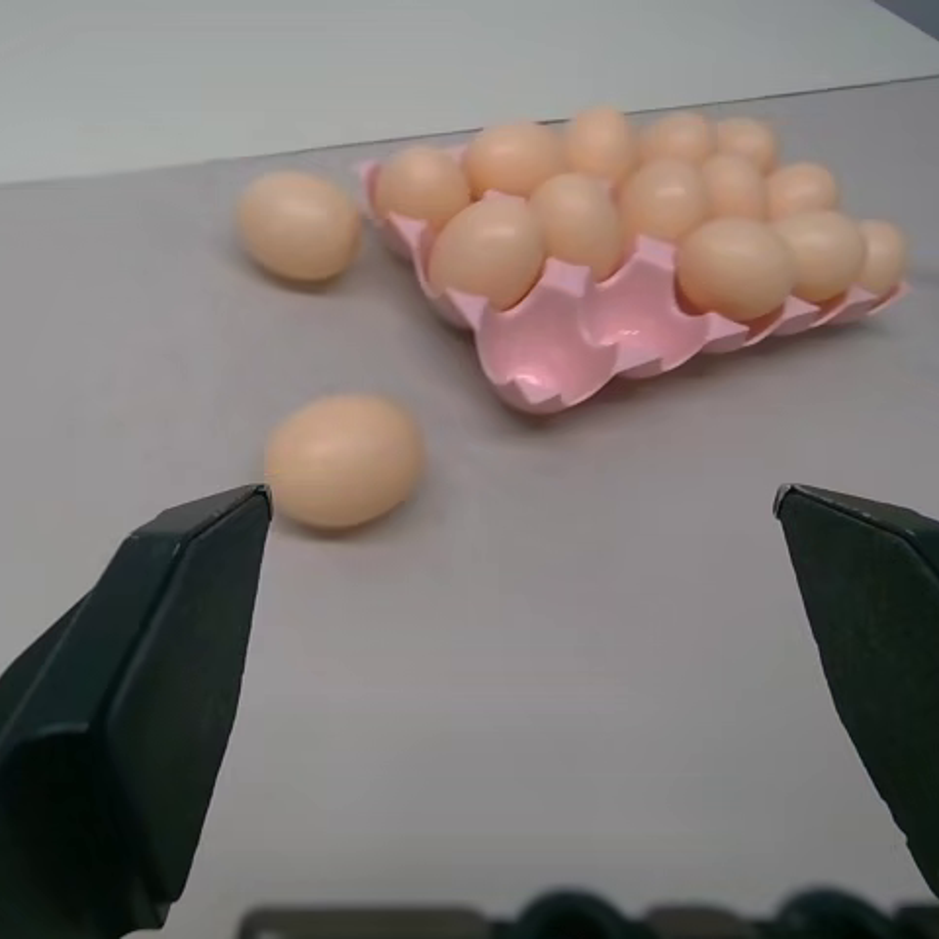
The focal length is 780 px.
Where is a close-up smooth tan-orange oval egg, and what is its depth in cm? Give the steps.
Pixel: (488, 253)
Edges: (440, 233), (543, 264)
Size in the image = √((543 - 440)² + (264 - 233)²) = 108 px
Physical size ≈ 3.8 cm
Distance = focal length × physical size / size in the image = 780 × 3.8 / 108 = 27.4 cm
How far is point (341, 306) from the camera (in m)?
0.293
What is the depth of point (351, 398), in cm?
21.3
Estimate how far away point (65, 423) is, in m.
0.230
